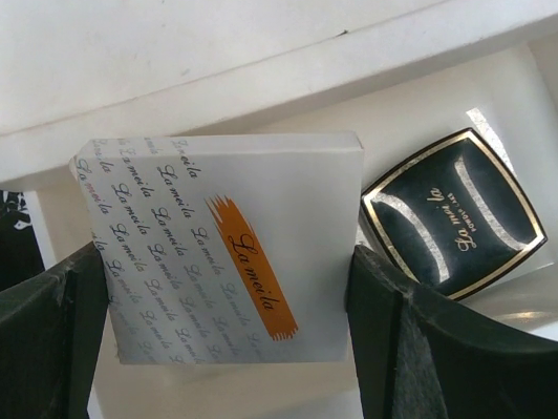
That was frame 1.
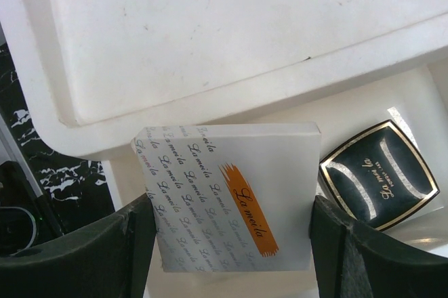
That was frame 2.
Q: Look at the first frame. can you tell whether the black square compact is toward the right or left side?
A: right
